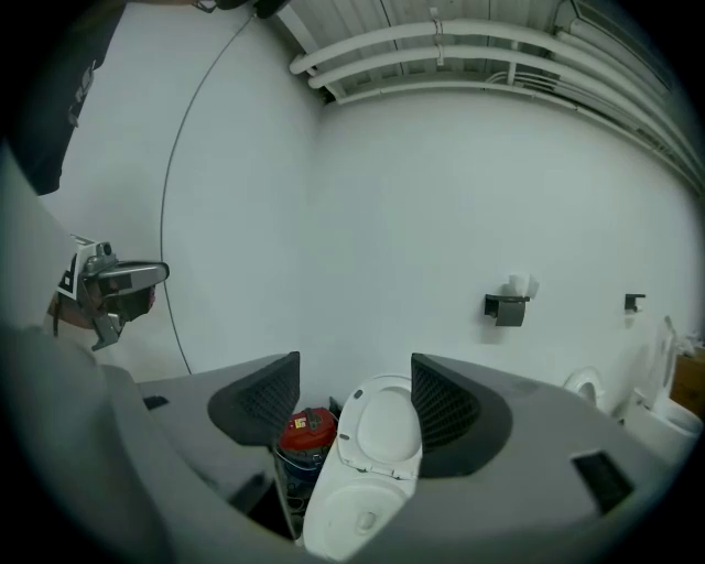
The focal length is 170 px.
the spot at (464, 243) further from lens than the spot at (360, 177)
Yes or no?
no
depth of the spot at (419, 323)
Use cm. Use a full sentence.
In this image, the depth of the spot at (419, 323) is roughly 79.7 centimeters.
Give me the direct distance from the spot at (464, 243) to the spot at (427, 262). Use cm. Use a full sentence.
The vector from the spot at (464, 243) to the spot at (427, 262) has a length of 20.8 centimeters.
What distance is the spot at (230, 356) from the camera at (cm)? Use a full sentence.
Judging by eye, the spot at (230, 356) is 59.8 centimeters from the camera.
How far into the scene is the spot at (427, 262), counting from the camera (cm)? Use a full sentence.
The z-distance from the camera to the spot at (427, 262) is 79.4 centimeters.
What distance separates the spot at (281, 301) from the spot at (360, 177) (cm)? Use a full sentence.
In the real scene, the spot at (281, 301) and the spot at (360, 177) are separated by 90.0 centimeters, point to point.
From this vantage point, how far off is the spot at (326, 196) (cm)? Use a full sentence.
In camera coordinates, the spot at (326, 196) has a depth of 103.0 centimeters.
